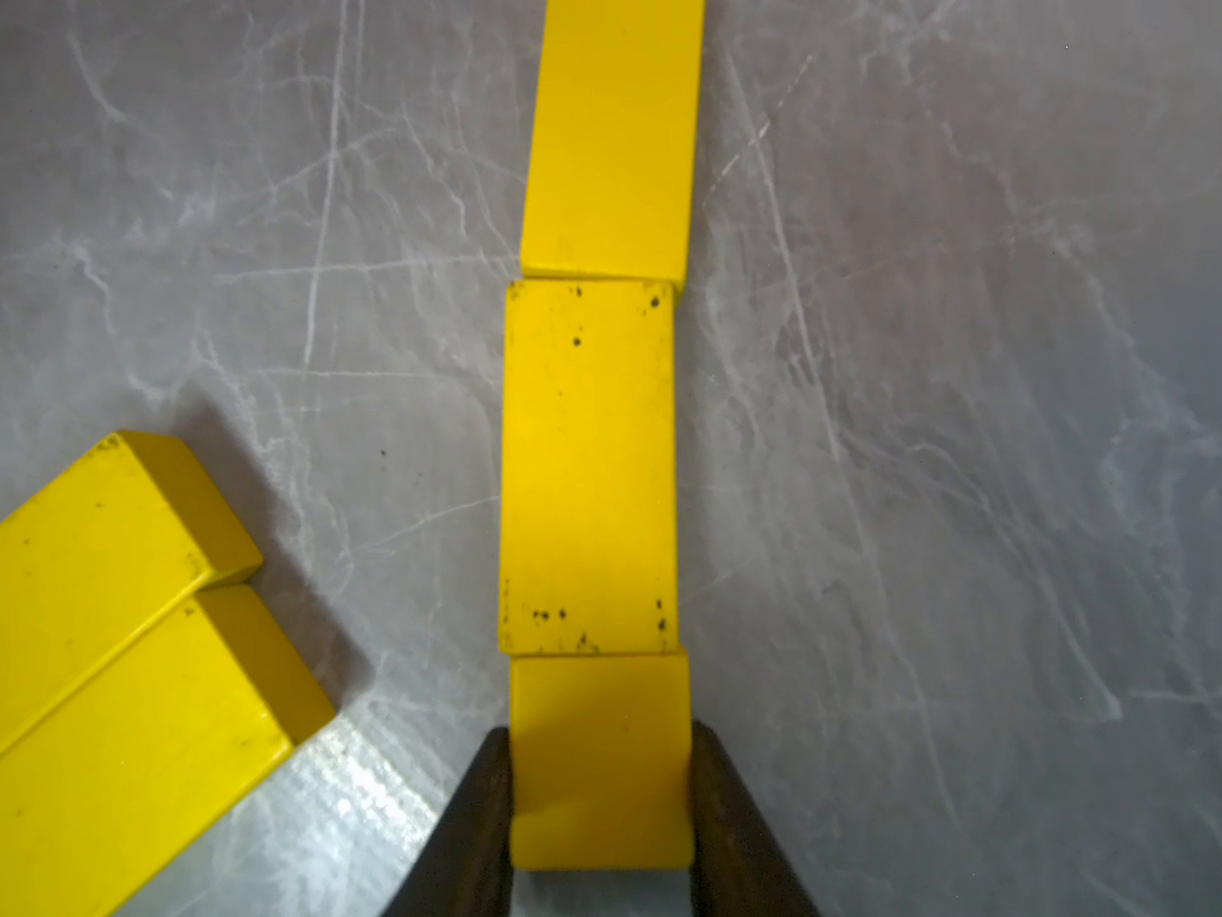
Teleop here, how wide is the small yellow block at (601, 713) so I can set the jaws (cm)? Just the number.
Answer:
2.9
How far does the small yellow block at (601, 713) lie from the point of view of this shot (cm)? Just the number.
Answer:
8.7
